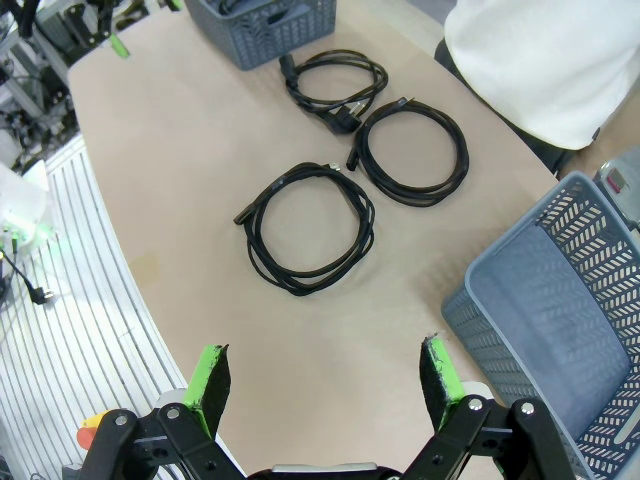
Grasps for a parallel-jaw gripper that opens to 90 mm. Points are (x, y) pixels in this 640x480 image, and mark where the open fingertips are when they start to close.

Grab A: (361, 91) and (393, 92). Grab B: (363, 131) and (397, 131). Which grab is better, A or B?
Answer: A

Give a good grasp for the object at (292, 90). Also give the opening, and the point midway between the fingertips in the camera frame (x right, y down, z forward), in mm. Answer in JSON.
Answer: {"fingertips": [[294, 119], [318, 96]], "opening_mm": 57, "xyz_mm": [-21, -213, 525]}

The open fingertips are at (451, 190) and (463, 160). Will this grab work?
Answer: No

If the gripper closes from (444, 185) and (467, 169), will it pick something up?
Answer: No

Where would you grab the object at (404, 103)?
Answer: [[449, 161], [473, 170]]

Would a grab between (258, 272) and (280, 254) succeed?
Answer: Yes

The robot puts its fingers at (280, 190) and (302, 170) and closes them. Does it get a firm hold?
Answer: No

